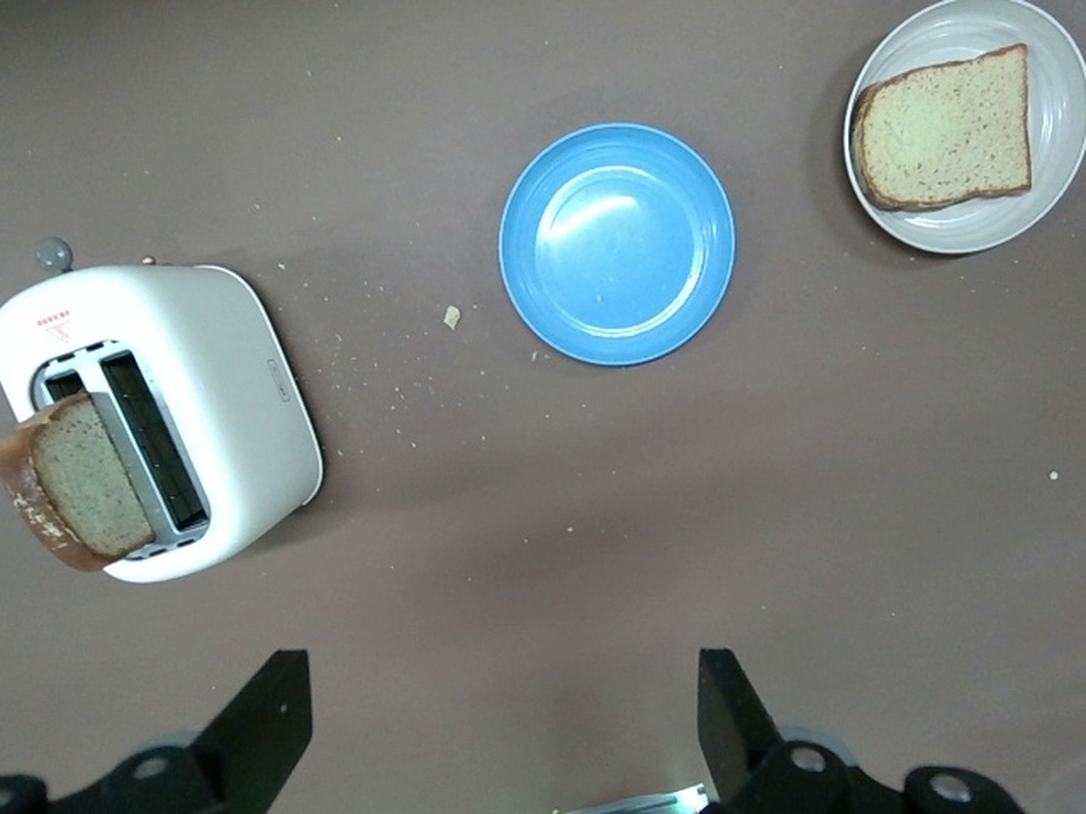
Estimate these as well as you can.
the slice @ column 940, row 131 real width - 14.3 cm
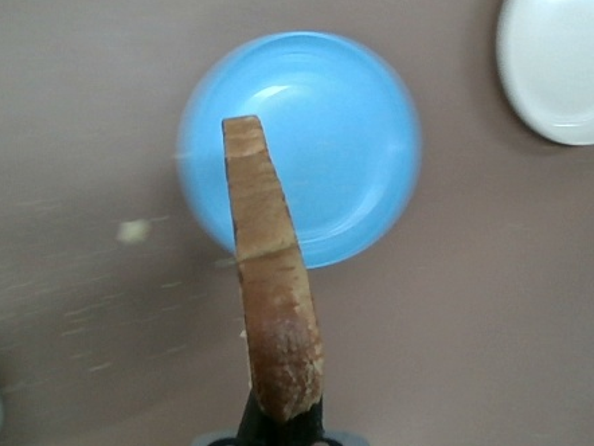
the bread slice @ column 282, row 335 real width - 1.9 cm
